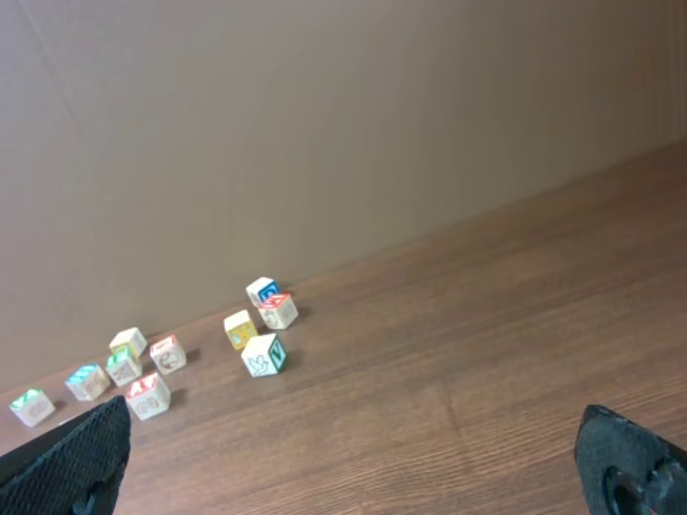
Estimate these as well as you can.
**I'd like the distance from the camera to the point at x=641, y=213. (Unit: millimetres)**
Maybe 482mm.

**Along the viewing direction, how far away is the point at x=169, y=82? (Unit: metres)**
0.533m from the camera.

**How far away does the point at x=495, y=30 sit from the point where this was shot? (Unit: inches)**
21.2in, roughly.

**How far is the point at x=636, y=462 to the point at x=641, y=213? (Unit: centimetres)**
Close to 49.5cm.

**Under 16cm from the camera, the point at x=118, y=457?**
yep

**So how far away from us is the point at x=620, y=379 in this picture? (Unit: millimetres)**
I'd say 308mm.

